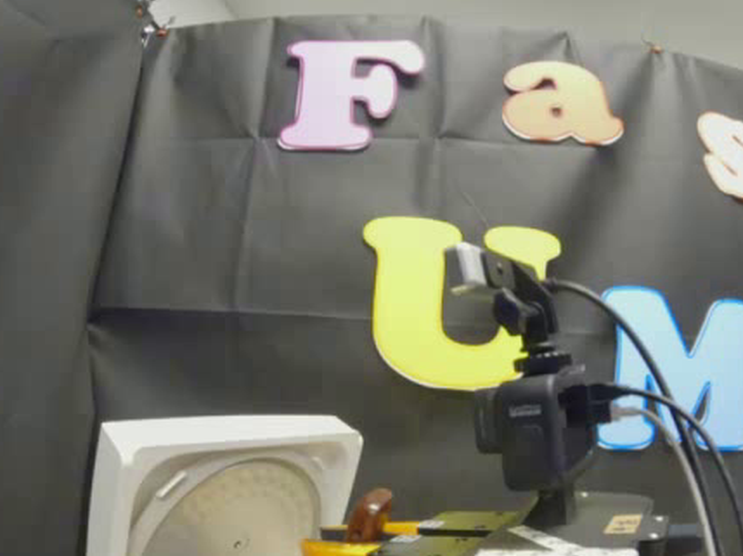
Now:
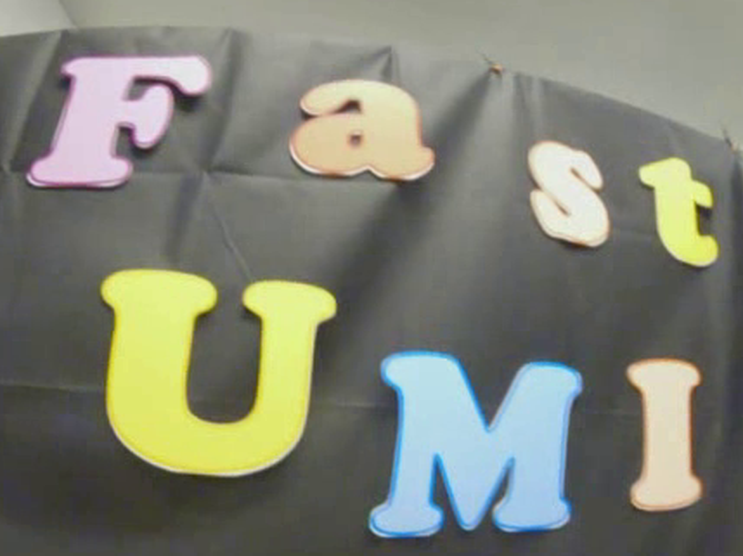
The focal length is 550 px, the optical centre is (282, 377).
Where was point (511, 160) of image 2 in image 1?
[683, 128]
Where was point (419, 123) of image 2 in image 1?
[605, 97]
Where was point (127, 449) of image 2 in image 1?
[390, 368]
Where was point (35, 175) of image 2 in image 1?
[285, 140]
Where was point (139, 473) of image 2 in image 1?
[399, 390]
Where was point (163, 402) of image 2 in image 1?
[422, 327]
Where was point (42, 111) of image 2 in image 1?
[278, 87]
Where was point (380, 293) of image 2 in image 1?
[591, 239]
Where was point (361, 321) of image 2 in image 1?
[578, 262]
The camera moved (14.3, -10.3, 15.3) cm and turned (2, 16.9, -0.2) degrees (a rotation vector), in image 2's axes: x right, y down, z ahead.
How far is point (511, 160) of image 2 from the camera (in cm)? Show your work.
In image 1: (683, 128)
Lens distortion: too large to triangulate
Depth ≈ 89.1 cm
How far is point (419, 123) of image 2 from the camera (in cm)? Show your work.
In image 1: (605, 97)
Lens distortion: too large to triangulate
Depth ≈ 90.1 cm
